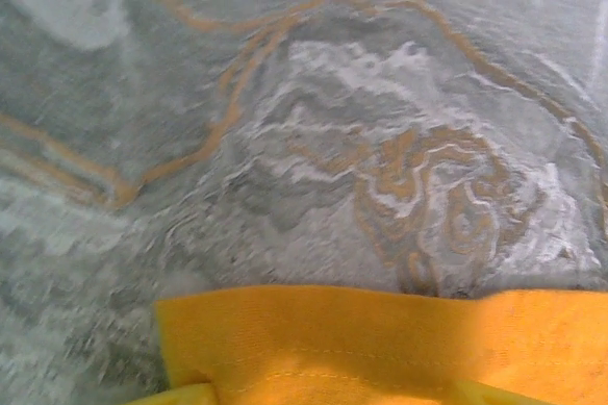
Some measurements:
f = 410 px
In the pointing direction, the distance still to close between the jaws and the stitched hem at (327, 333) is 10 millimeters.
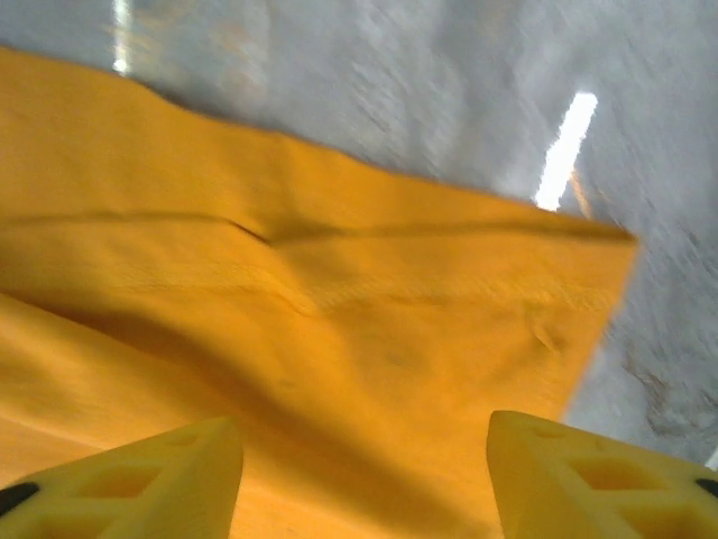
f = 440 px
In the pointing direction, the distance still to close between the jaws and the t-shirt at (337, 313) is 53 millimeters.
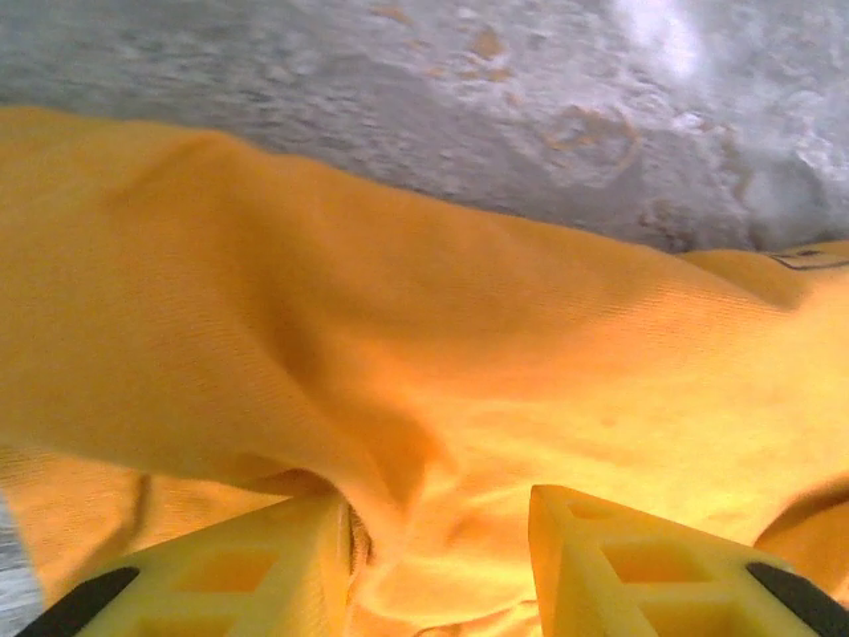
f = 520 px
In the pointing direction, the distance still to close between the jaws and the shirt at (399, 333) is 9 millimeters.
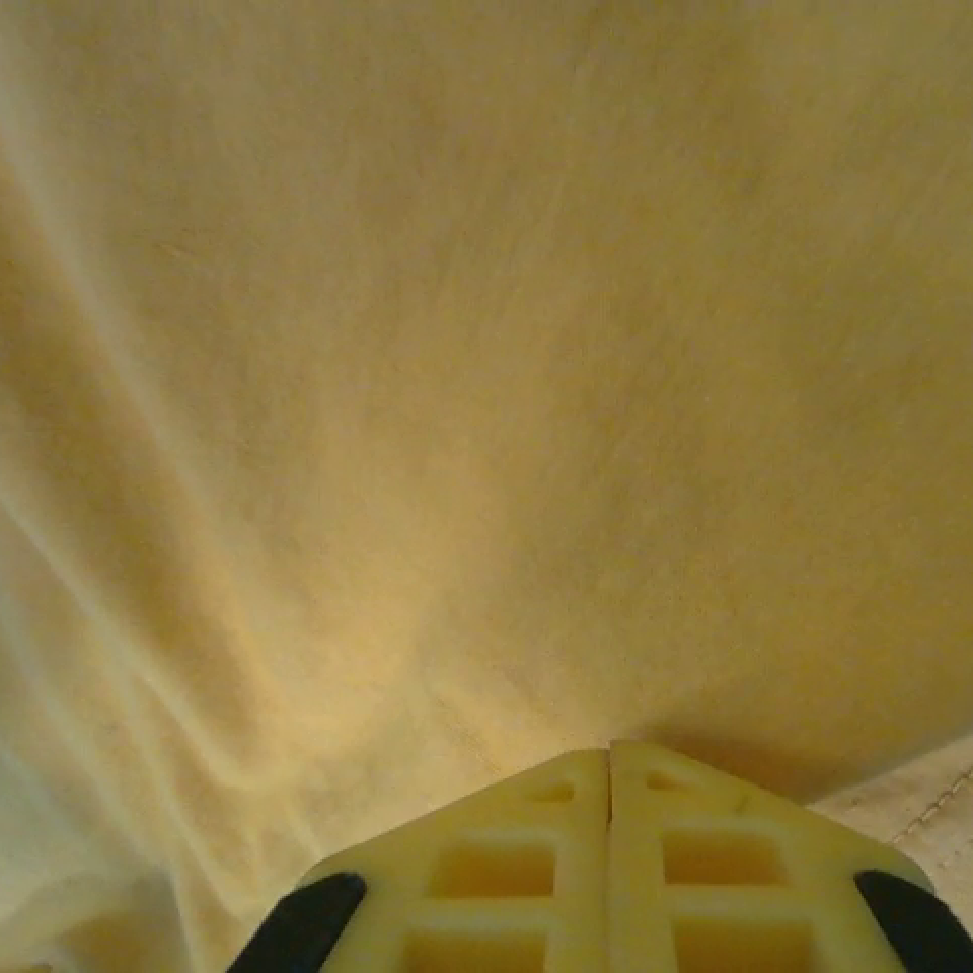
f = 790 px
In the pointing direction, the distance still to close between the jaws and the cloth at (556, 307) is 19 millimeters.
